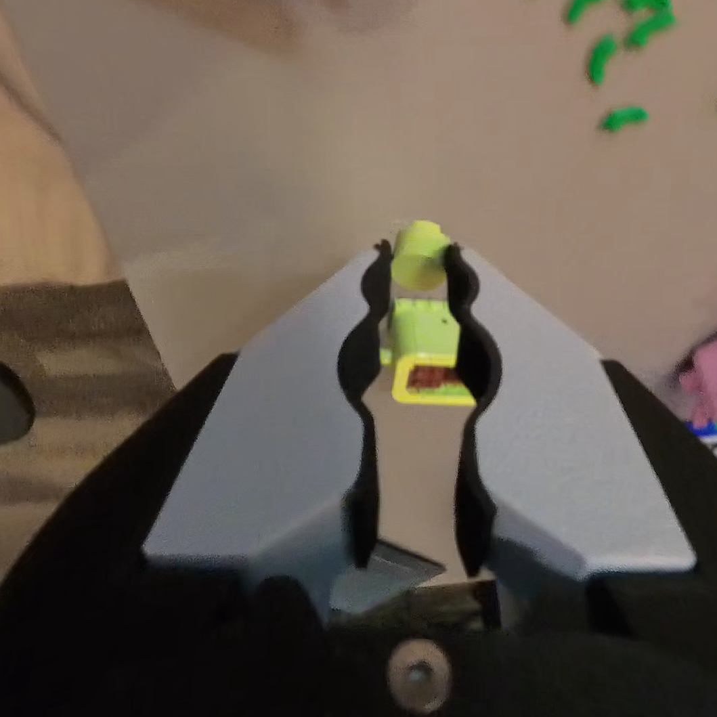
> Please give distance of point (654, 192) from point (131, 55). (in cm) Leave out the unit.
22.5
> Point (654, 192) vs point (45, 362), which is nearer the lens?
point (654, 192)
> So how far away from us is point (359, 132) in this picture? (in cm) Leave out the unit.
21.6
